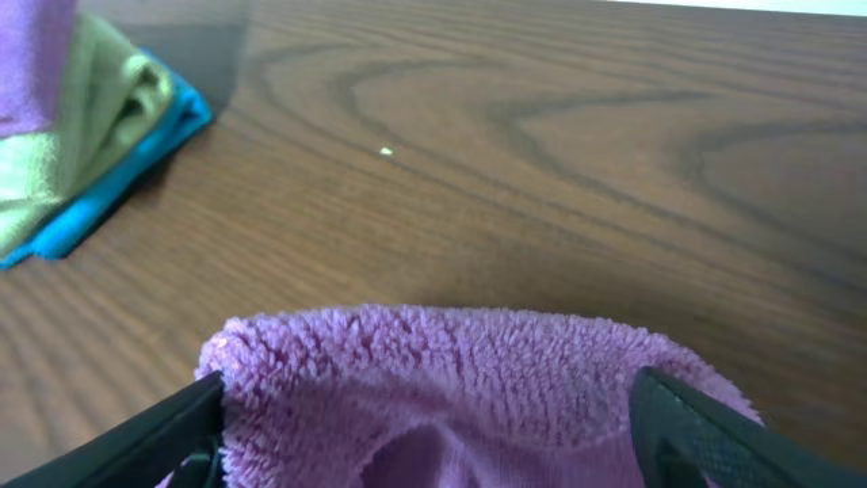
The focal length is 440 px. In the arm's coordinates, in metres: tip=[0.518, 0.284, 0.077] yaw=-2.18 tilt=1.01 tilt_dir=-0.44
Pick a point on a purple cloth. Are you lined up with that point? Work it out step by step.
Purple cloth: pixel (37, 61)
Where the gripper would land if lowered vertically: (436, 410)
Gap right in the image ≈ -0.208 m
Gap up in the image ≈ 0.178 m
Image right, in the arm's axes = (cos(yaw), sin(yaw)) = (cos(-2.18), sin(-2.18)) = (-0.572, -0.820)
Image up, in the arm's axes = (-sin(yaw), cos(yaw)) = (0.820, -0.572)
Move = gap right * image right + gap up * image up = -0.208 * (-0.572, -0.820) + 0.178 * (0.820, -0.572) = (0.265, 0.069) m
Goal = tip + move = (0.518, 0.284) + (0.265, 0.069) = (0.783, 0.353) m
Length of the move = sqrt(0.265^2 + 0.069^2) = 0.274 m
Lined up (within 0.02 m)? 0.274 >= 0.02, so no
